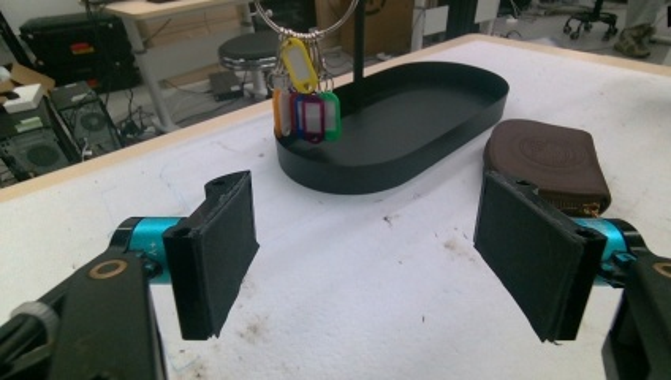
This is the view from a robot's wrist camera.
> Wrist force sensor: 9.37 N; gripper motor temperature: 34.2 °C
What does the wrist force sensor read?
The wrist force sensor reads 9.37 N.
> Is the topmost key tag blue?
No, it's yellow.
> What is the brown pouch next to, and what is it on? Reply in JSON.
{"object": "brown pouch", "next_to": "black tray", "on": "white table"}
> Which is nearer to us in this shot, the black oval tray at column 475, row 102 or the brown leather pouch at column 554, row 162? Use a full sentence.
Looking at the black oval tray at column 475, row 102 and the brown leather pouch at column 554, row 162, the camera sits closer to the brown leather pouch.
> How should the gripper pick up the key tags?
Grasp the metal ring gently and lift.
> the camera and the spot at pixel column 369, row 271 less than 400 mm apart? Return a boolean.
True
